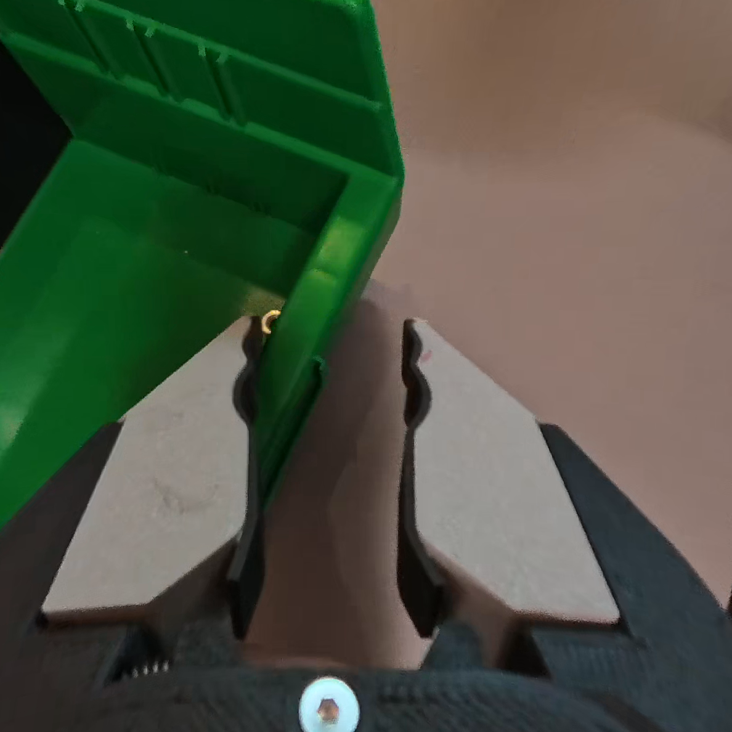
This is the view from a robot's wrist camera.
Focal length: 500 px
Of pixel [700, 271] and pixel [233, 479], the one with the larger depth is pixel [700, 271].
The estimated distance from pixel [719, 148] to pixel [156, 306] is 9.3 inches.
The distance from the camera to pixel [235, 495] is 3.0 inches.
